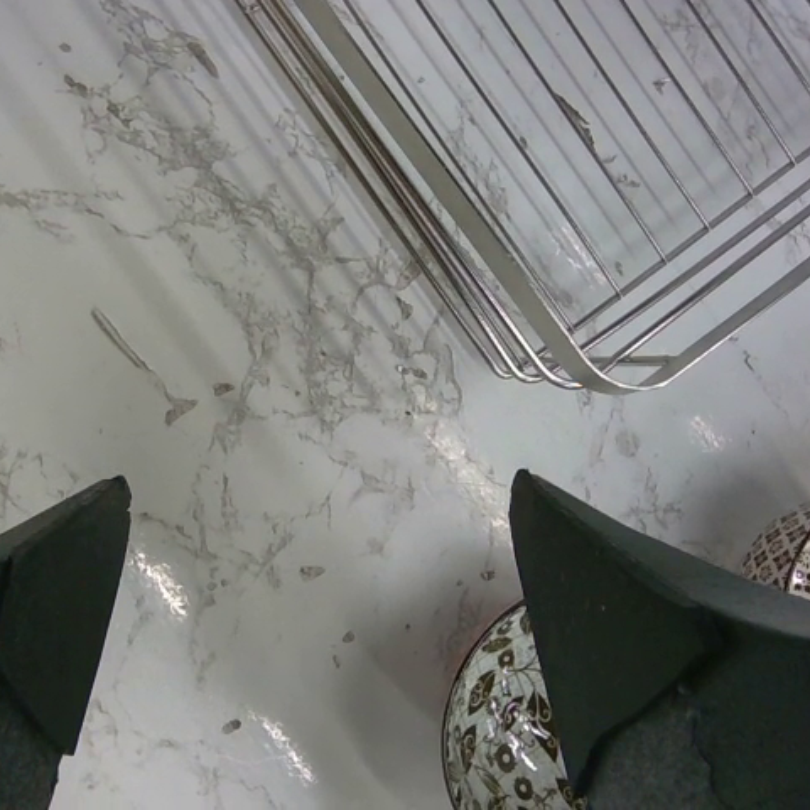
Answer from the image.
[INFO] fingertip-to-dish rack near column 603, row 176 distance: 10.5in.
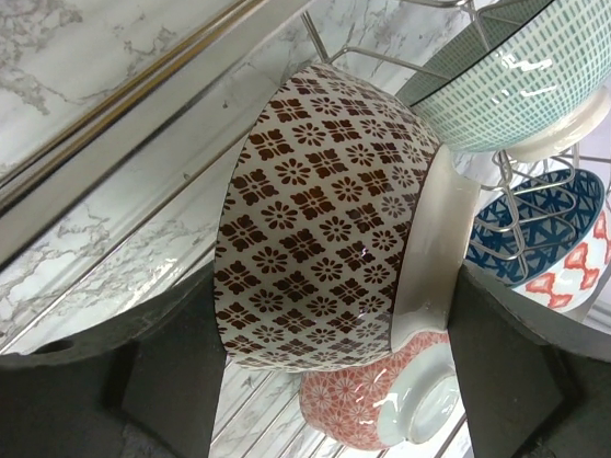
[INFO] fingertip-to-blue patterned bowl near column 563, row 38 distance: 4.1in.
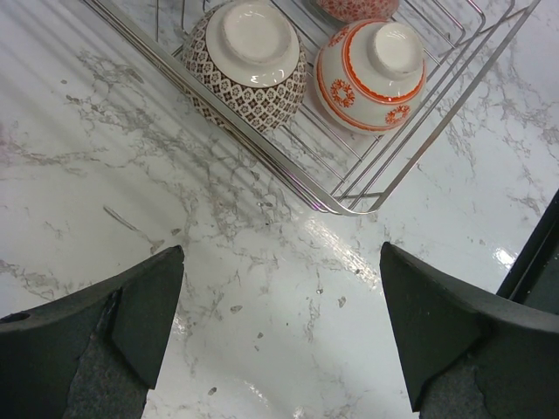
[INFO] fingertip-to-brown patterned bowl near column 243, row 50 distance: 6.9in.
